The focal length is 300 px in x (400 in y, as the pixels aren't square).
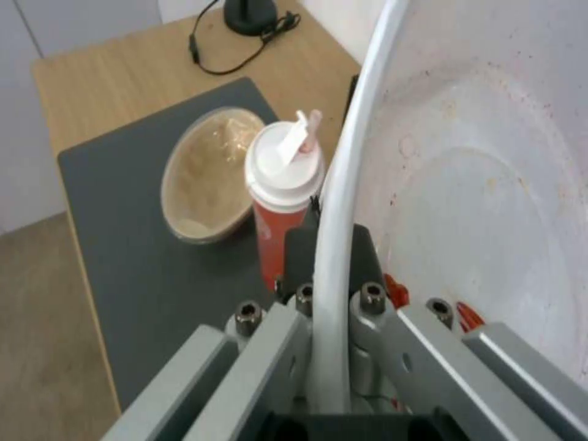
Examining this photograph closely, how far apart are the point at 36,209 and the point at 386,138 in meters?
1.588

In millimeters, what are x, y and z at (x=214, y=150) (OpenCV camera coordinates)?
(-144, -94, 529)

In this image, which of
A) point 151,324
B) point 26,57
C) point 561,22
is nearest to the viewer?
point 561,22

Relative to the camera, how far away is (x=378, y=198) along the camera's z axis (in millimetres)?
170

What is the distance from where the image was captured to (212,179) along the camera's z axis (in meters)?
0.526

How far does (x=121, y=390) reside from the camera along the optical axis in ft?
1.245

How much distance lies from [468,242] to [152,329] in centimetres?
40.0

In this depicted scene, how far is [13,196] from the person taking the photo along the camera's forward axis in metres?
1.179

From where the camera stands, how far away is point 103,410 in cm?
98.2

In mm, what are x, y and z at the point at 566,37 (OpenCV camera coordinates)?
(149, -76, 162)

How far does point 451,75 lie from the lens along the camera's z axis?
16.7 cm

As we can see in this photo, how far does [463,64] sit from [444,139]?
0.105ft

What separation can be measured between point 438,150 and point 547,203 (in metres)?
0.070

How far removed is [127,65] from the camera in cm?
68.0

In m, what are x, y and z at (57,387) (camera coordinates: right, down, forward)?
(-0.812, 0.426, 1.006)

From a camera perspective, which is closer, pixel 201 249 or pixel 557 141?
pixel 557 141

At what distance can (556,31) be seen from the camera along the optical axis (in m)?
0.162

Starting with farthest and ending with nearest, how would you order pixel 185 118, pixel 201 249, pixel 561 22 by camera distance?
pixel 185 118, pixel 201 249, pixel 561 22

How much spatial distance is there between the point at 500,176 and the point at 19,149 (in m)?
1.492

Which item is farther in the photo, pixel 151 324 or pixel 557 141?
pixel 151 324

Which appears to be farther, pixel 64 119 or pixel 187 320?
pixel 64 119

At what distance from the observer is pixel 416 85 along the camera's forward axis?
0.536 feet

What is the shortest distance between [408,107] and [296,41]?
69.7 centimetres
